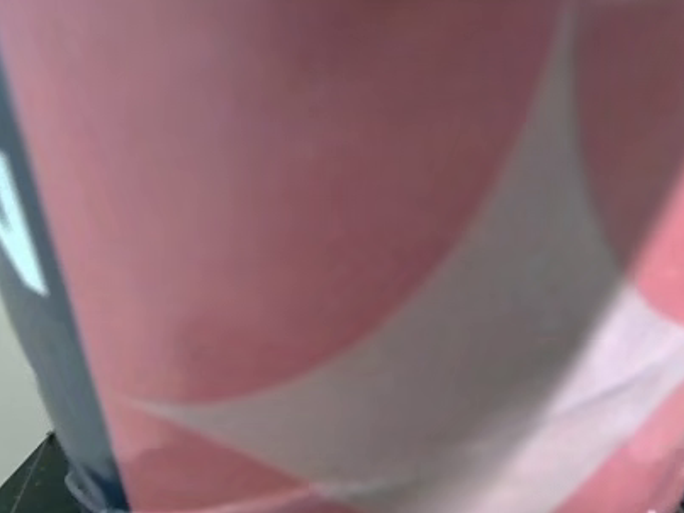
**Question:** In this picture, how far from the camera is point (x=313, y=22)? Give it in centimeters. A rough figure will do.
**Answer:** About 4 cm

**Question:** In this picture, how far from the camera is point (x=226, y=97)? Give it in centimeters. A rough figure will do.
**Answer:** About 4 cm

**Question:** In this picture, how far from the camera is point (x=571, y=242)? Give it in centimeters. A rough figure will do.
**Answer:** About 5 cm

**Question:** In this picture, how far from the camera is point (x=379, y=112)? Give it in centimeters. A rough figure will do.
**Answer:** About 4 cm

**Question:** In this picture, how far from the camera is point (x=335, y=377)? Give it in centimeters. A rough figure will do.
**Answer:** About 5 cm

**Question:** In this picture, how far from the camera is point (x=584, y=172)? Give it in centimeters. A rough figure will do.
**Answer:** About 5 cm

